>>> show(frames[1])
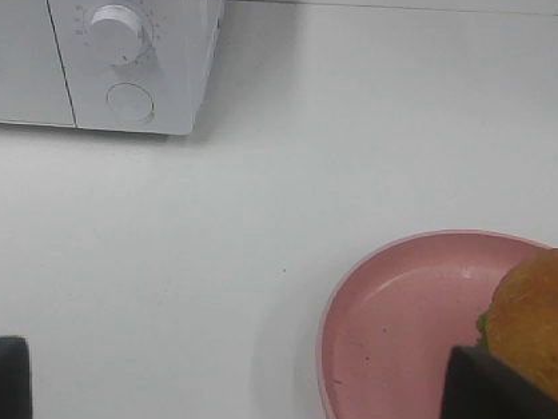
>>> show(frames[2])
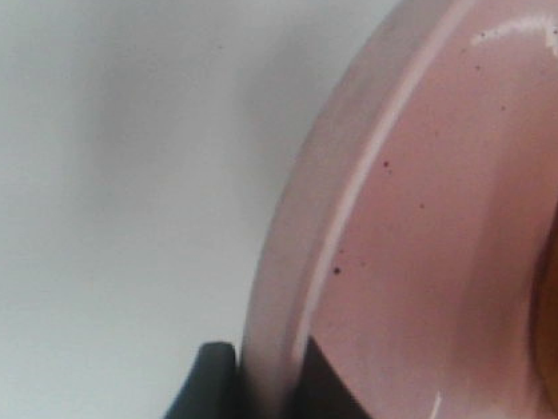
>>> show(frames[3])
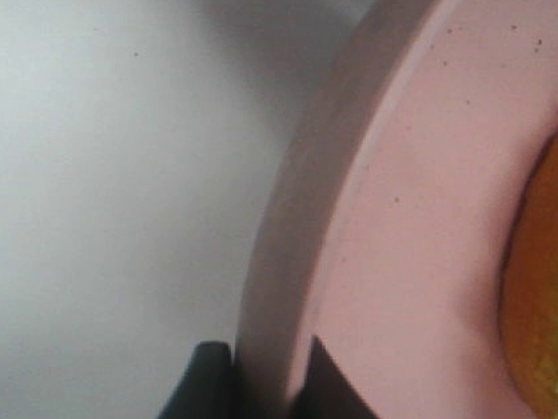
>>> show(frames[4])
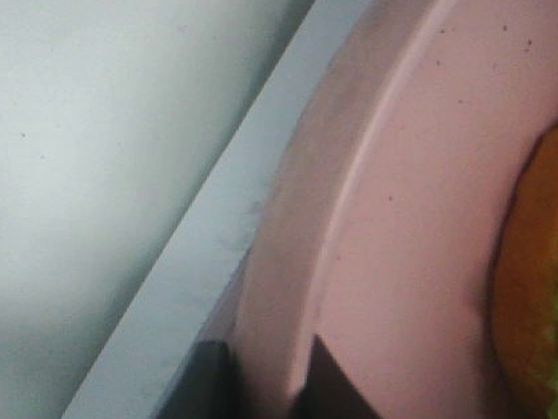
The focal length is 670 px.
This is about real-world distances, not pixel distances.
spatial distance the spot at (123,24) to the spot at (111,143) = 2.9cm
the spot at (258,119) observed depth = 16.5cm
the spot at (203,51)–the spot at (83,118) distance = 3.8cm
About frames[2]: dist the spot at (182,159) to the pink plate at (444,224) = 12.1cm
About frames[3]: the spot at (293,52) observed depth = 23.4cm
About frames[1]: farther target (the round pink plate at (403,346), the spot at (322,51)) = The spot at (322,51)
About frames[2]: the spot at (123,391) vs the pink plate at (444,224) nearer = The pink plate at (444,224)
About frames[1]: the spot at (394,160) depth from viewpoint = 52.5cm
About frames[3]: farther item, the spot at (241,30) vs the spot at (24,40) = The spot at (241,30)
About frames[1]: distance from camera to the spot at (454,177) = 51.3cm
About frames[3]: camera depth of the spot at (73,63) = 17.8cm
